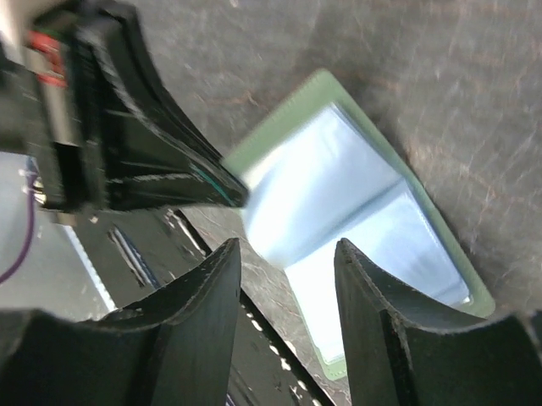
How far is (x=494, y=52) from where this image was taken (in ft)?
0.609

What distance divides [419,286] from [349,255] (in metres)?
0.087

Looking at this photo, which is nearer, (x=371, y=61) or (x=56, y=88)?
(x=56, y=88)

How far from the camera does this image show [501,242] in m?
0.179

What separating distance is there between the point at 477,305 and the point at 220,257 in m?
0.143

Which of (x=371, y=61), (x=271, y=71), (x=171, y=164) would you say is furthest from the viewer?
(x=271, y=71)

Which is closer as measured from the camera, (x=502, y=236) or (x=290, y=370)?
(x=502, y=236)

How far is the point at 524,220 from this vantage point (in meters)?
0.173

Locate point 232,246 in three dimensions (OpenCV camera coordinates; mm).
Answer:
(-14, 16, 134)

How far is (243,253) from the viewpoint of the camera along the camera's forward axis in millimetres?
273

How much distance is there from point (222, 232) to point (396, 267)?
14.2cm

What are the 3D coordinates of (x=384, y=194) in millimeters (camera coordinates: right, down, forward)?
(62, -5, 199)

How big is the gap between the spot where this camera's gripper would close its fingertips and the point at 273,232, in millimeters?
69

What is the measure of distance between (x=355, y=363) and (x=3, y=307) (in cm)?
54.7

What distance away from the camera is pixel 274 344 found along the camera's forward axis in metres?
0.253

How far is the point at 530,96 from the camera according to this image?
17.5 cm

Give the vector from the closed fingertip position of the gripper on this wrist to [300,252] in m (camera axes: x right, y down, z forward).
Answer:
(0.011, 0.013, 0.072)

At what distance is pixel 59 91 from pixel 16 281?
417 mm

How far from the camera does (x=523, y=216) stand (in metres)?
0.174

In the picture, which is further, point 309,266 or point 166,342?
point 309,266

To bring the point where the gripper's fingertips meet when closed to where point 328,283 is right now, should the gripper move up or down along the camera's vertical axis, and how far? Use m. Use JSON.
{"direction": "down", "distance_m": 0.030}

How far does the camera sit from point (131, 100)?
0.556 feet

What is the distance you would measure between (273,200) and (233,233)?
0.076 metres

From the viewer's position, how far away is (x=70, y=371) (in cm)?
3.9

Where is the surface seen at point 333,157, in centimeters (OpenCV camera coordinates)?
(3.3, -2.4, 19.3)

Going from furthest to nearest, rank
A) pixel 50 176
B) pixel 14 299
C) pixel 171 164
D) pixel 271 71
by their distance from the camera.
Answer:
pixel 14 299, pixel 271 71, pixel 171 164, pixel 50 176

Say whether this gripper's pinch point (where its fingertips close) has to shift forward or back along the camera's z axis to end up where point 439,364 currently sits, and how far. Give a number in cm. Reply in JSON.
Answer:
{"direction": "back", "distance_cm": 10.1}
